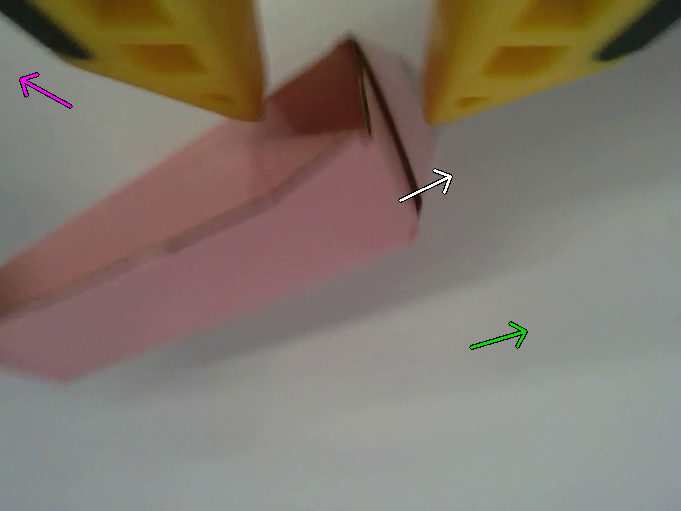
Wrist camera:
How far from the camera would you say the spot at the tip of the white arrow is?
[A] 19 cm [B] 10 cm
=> A
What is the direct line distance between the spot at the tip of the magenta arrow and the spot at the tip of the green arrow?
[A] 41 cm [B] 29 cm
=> B
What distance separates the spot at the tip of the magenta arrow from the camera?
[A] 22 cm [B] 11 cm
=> A
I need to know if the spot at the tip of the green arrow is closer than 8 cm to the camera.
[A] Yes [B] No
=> B
